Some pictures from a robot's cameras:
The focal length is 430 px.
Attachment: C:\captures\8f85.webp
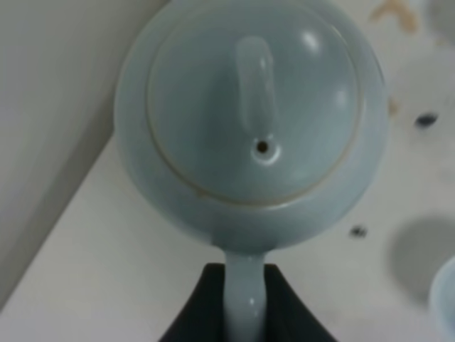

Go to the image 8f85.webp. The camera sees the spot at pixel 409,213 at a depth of 0.27 meters.
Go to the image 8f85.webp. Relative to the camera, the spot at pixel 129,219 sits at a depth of 0.33 meters.
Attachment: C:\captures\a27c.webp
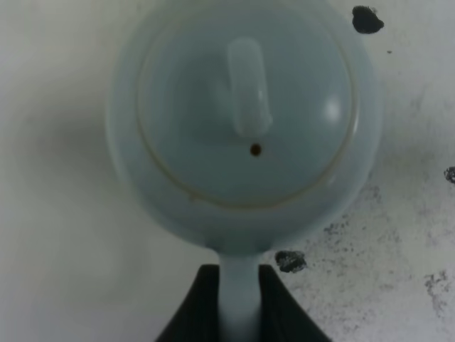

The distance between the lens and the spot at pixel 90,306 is 0.18 meters.
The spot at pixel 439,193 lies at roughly 0.16 meters from the camera.
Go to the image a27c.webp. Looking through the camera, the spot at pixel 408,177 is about 0.16 meters away.
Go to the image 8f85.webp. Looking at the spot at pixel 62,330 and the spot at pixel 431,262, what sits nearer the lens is the spot at pixel 431,262.
